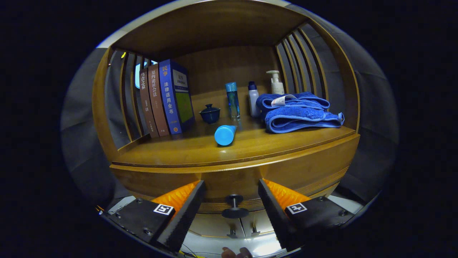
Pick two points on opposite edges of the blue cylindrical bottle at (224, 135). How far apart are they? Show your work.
Physical size ≈ 3.2 cm
Edges: (214, 135), (234, 135)
Size in pixels = 234 − 214 = 20 px
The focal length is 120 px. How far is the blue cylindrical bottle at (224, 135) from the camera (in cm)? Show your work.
Distance = focal length × physical size ÷ size in pixels = 120 × 3.2 ÷ 20 = 19.2 cm
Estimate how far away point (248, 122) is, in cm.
32.0
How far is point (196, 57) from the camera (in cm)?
38.8
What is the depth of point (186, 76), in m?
0.403
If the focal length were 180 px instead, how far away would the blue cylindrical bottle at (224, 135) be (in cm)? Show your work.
Distance = focal length × physical size ÷ size in pixels = 180 × 3.2 ÷ 20 = 28.8 cm
